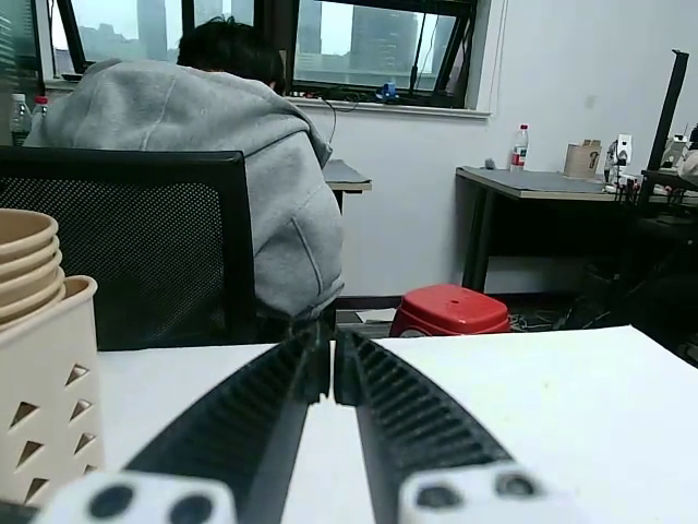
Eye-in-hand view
The stacked cup rims located at (23, 262) is at a depth of 156 millimeters.
The basket located at (44, 370) is at a depth of 165 millimeters.
The spot at pixel (626, 217) is at a depth of 1318 millimeters.
The spot at pixel (49, 19) is at a depth of 1359 millimeters.
The spot at pixel (484, 60) is at a depth of 1501 millimeters.
The spot at pixel (147, 80) is at a depth of 578 millimeters.
